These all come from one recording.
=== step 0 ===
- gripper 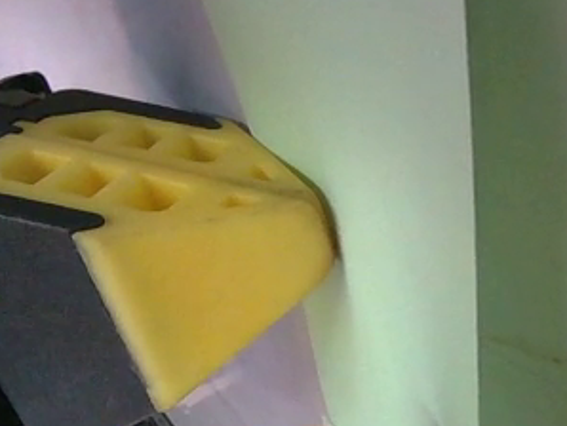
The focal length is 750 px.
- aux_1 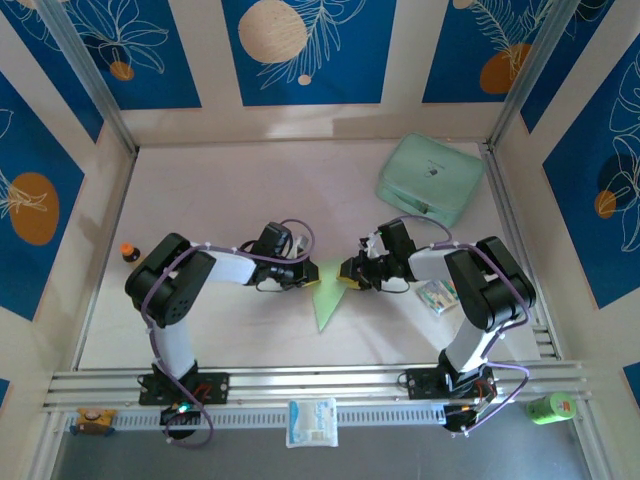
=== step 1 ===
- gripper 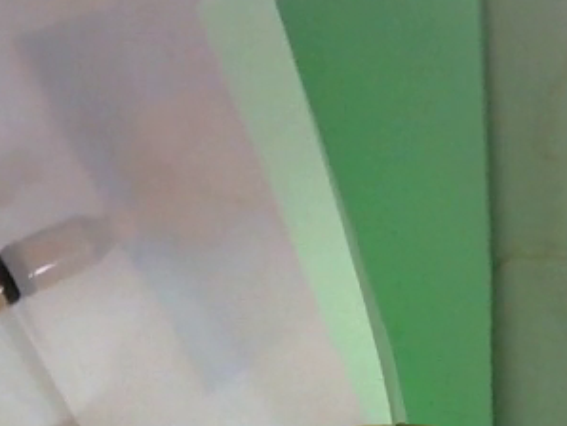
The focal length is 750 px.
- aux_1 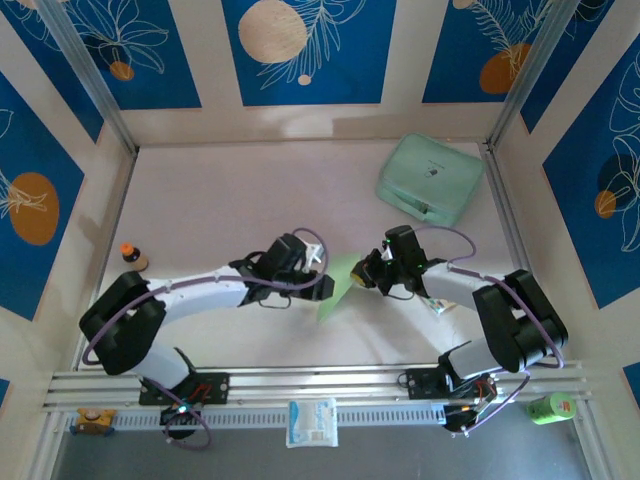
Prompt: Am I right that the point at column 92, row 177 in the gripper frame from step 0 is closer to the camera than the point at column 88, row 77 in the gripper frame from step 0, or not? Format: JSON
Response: {"value": true}

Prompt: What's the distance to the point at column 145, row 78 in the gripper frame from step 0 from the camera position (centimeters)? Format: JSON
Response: {"value_cm": 22.1}

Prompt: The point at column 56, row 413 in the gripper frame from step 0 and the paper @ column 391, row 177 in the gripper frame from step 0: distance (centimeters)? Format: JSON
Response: {"value_cm": 8.0}

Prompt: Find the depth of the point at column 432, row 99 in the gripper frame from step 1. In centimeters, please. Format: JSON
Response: {"value_cm": 10.9}

